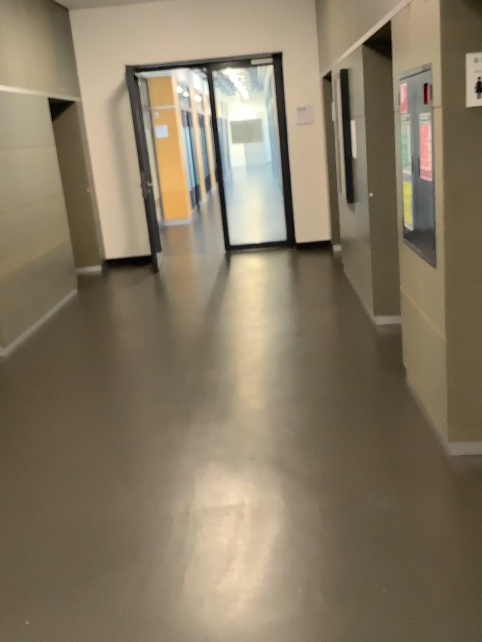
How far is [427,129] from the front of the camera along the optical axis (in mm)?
3114

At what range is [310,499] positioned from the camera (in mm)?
2913

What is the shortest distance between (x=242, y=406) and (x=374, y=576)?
5.39 ft

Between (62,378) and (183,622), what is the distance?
2.65 m

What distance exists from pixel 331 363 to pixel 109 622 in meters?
2.50

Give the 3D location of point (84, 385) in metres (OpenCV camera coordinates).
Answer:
(-1.04, 0.43, 4.49)

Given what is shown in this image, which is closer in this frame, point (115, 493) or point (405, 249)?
point (115, 493)

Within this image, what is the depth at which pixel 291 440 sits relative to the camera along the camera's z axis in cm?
345

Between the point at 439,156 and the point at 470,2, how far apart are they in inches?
24.1

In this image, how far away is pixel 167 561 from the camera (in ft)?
8.51

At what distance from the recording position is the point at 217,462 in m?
3.30

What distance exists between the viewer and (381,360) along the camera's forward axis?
446 centimetres

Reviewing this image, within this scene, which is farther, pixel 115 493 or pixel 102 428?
pixel 102 428

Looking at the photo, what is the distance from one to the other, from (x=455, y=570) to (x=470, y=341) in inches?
40.3

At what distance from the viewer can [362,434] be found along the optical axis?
3.44 m

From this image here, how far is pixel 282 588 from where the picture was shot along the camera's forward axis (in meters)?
2.38

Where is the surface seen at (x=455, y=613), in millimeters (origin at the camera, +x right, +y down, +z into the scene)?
(689, 940, 2182)

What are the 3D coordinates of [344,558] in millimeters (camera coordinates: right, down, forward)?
(381, 876, 2507)

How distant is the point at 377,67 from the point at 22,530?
3.66 meters

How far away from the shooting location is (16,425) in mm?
3967
